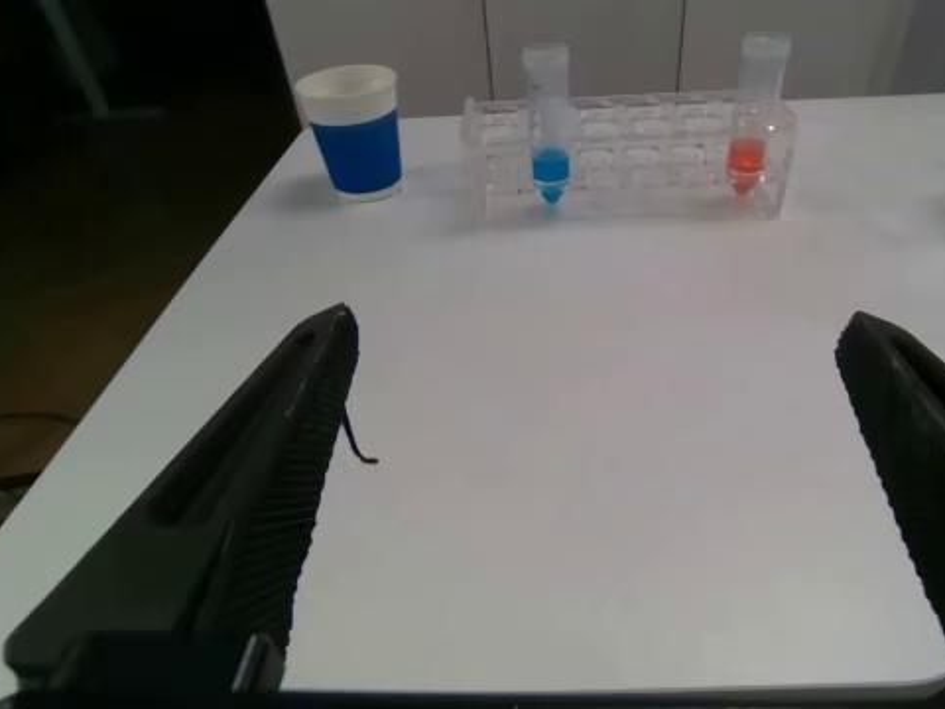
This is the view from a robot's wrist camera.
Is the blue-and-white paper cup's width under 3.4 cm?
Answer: Nope
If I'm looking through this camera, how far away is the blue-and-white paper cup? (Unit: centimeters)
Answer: The blue-and-white paper cup lies at roughly 47.0 cm from the camera.
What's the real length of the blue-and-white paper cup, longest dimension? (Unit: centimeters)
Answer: At its longest, the blue-and-white paper cup measures roughly 10.7 cm.
